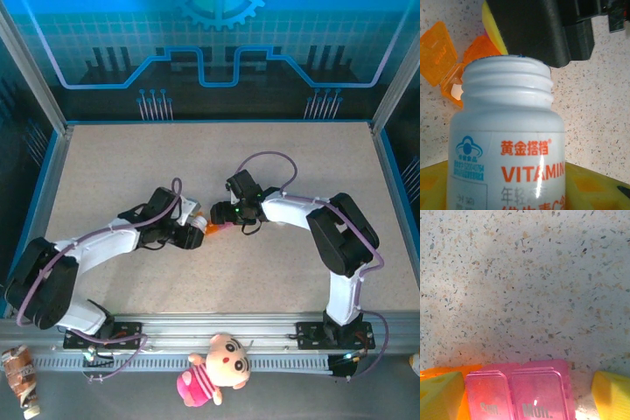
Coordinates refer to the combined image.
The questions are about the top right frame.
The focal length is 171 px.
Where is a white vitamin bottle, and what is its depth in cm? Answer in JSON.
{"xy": [506, 131], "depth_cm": 5.1}
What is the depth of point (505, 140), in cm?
5.1
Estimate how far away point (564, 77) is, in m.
0.190
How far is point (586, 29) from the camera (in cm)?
8.5
